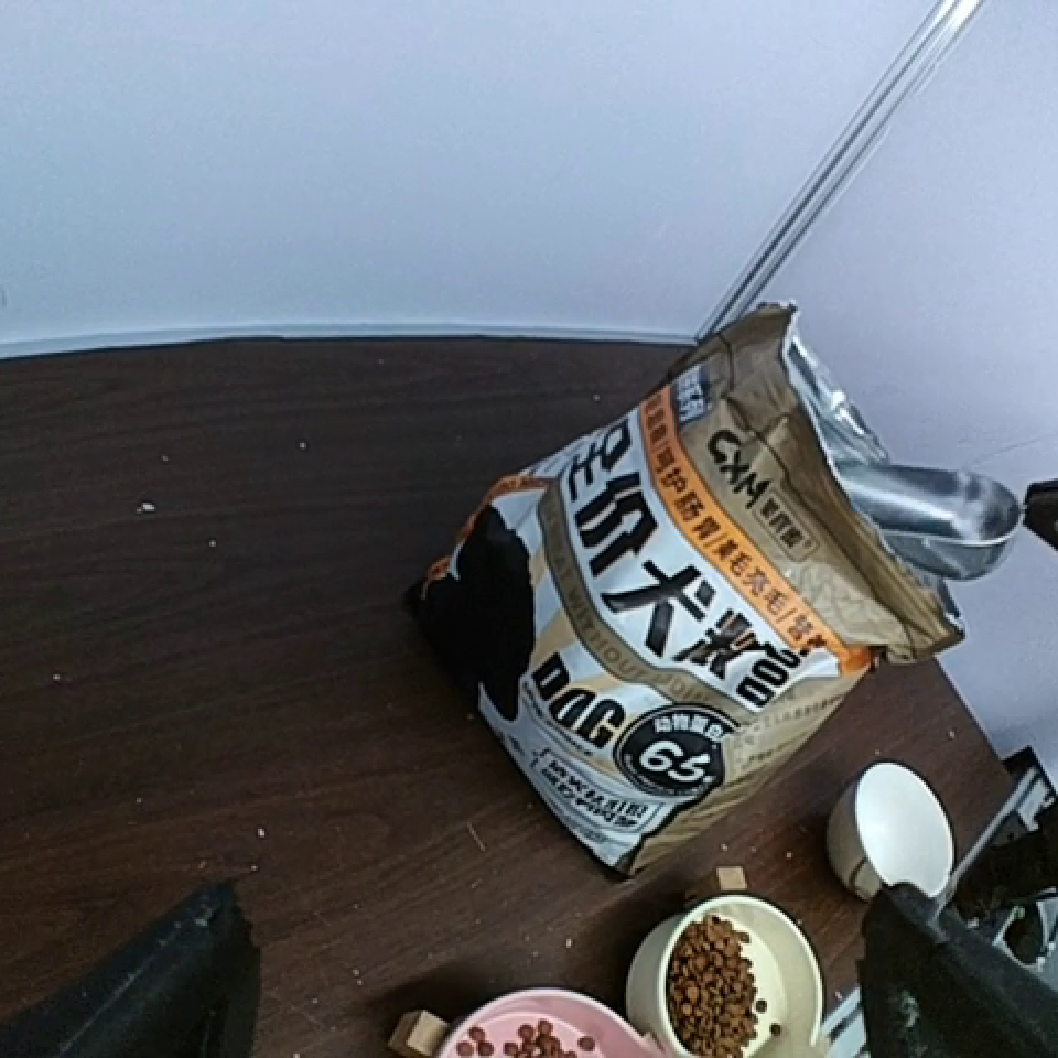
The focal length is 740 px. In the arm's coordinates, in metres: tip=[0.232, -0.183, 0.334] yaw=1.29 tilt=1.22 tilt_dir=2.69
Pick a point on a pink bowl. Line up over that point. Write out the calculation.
Pink bowl: pixel (574, 1015)
Going straight down, the gripper lands at: (289, 1043)
Offset right in the image ≈ 0.145 m
Offset up in the image ≈ 0.031 m
Image right, in the arm's axes = (cos(yaw), sin(yaw)) = (cos(1.29), sin(1.29)) = (0.277, 0.961)
Image up, in the arm's axes = (-sin(yaw), cos(yaw)) = (-0.961, 0.277)
Move = offset right × image right + offset up × image up = 0.145 × (0.277, 0.961) + 0.031 × (-0.961, 0.277) = (0.010, 0.148) m
Target = tip + move = (0.232, -0.183) + (0.010, 0.148) = (0.242, -0.035) m
Distance to move = √(0.010² + 0.148²) = 0.148 m
Already lined up (within 0.02 m)? 0.148 ≥ 0.02, so no
